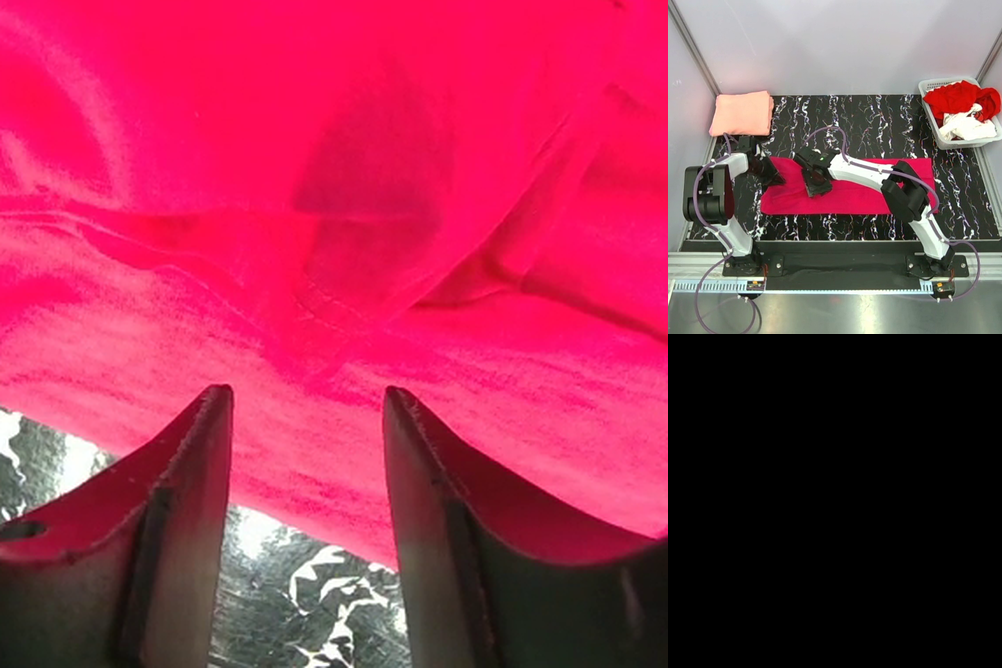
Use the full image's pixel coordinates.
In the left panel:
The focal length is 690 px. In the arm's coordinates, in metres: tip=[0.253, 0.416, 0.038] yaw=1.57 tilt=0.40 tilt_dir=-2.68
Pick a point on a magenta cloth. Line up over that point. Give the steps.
Magenta cloth: at (272, 97)
Going straight down, the gripper lands at: (315, 374)
Offset right in the image ≈ -0.004 m
Offset up in the image ≈ 0.065 m
Image right, in the arm's axes = (cos(yaw), sin(yaw)) = (cos(1.57), sin(1.57)) = (0.001, 1.000)
Image up, in the arm's axes = (-sin(yaw), cos(yaw)) = (-1.000, 0.001)
Move = offset right × image right + offset up × image up = -0.004 × (0.001, 1.000) + 0.065 × (-1.000, 0.001) = (-0.065, -0.004) m
Target = tip + move = (0.253, 0.416) + (-0.065, -0.004) = (0.188, 0.412) m
Length of the move = √((-0.065)² + (-0.004)²) = 0.065 m
Lined up already (within 0.02 m)? 0.065 ≥ 0.02, so no
